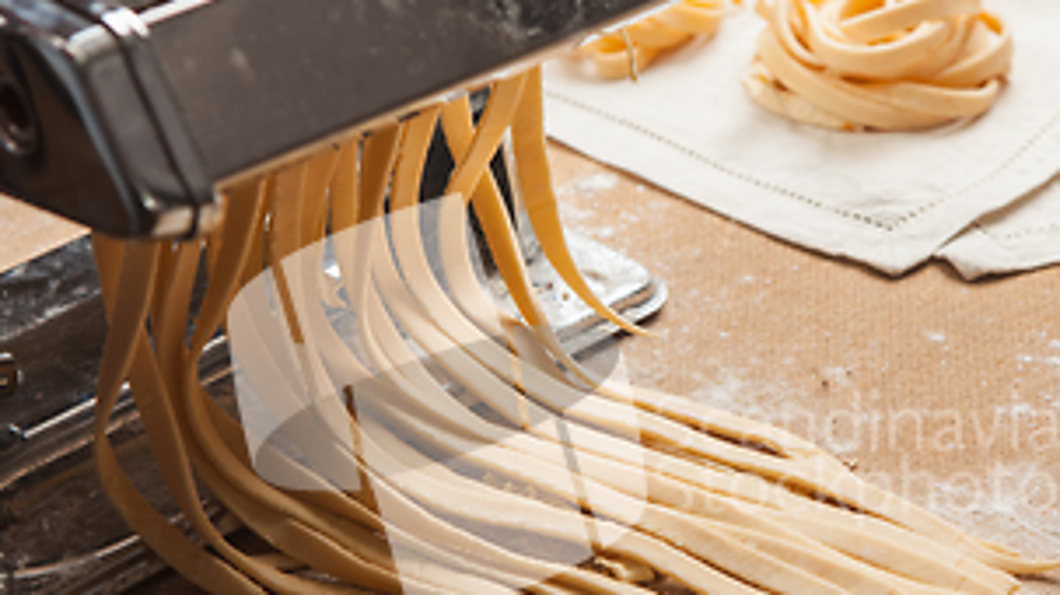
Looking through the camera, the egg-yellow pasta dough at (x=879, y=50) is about 28in away.
